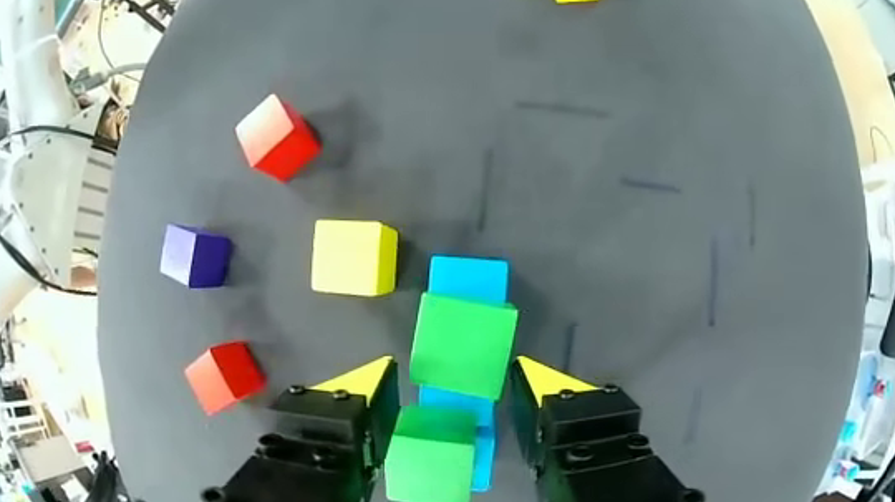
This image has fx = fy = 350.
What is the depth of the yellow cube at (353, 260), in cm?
14.6
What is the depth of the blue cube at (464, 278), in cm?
13.4
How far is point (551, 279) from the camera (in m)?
0.16
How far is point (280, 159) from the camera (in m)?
0.16
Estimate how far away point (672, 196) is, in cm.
16.1
